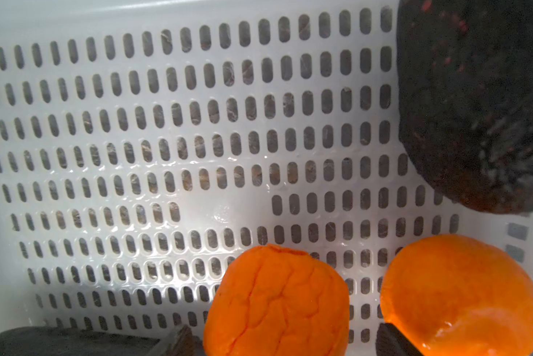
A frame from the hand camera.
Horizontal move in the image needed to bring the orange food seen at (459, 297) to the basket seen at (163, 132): left.
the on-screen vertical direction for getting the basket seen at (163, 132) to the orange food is down
